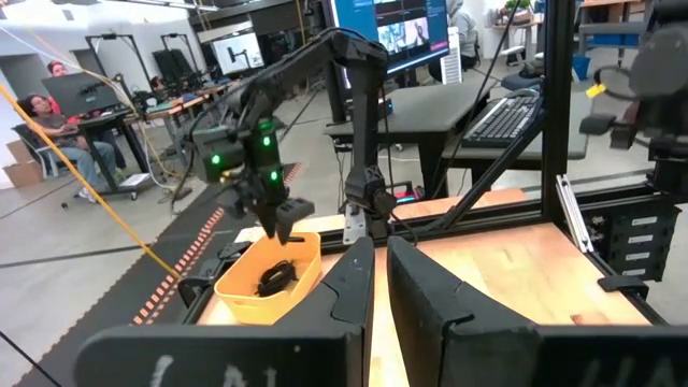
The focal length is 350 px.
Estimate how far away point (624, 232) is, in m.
0.698
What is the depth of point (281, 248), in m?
0.751
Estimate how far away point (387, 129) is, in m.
1.027
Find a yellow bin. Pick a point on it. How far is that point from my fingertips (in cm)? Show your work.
Where the fingertips would meet: pixel (378, 257), depth ≈ 11.0 cm
Yellow bin: pixel (256, 310), depth ≈ 58.2 cm
Forward = object depth - fingertip depth = 58.2 - 11.0 = 47.2 cm
Right of the fingertips ≈ -16.1 cm
Down from the fingertips ≈ 17.1 cm
Total distance = √(forward² + right² + down²) = √(47.2² + (-16.1)² + 17.1²) = 52.7 cm
